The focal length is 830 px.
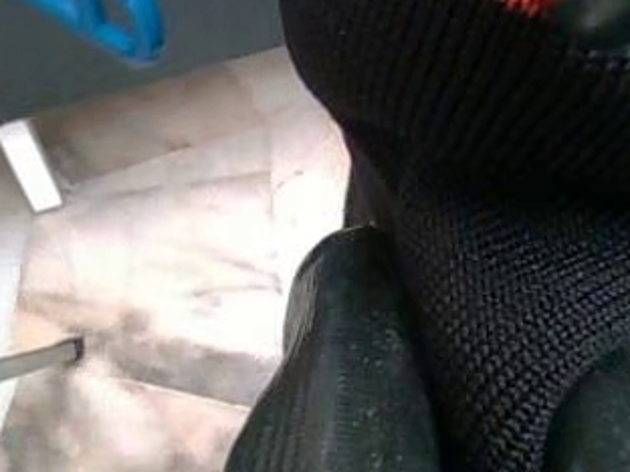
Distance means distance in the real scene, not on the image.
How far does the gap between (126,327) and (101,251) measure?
0.395ft

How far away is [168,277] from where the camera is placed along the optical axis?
98.1 centimetres

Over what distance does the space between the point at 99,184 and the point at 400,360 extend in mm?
1063

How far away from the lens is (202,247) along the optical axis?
1006 millimetres

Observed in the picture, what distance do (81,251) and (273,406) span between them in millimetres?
992

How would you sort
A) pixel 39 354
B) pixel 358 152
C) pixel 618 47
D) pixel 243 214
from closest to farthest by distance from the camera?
1. pixel 618 47
2. pixel 358 152
3. pixel 39 354
4. pixel 243 214

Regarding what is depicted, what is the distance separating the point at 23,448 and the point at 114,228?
0.29 m

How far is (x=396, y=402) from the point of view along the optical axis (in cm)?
6.0

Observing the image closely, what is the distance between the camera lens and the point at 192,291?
0.96 metres

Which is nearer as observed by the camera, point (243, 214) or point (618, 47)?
point (618, 47)

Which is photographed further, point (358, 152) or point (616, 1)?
point (358, 152)

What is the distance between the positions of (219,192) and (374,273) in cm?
99.8

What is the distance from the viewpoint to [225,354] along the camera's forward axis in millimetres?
907

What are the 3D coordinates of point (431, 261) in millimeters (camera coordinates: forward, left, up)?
(65, -9, -2)

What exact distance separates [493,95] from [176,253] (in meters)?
0.96

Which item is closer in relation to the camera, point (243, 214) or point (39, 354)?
point (39, 354)

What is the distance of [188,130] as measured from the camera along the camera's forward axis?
3.735 ft

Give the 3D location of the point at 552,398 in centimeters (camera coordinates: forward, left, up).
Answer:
(5.9, -1.8, -1.2)

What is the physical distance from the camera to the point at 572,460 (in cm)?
5.6

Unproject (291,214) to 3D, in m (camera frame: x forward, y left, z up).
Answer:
(1.028, 0.027, 0.027)

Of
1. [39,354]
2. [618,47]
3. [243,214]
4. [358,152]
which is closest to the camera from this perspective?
[618,47]

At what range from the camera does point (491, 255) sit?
62 millimetres

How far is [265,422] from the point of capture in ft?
0.20
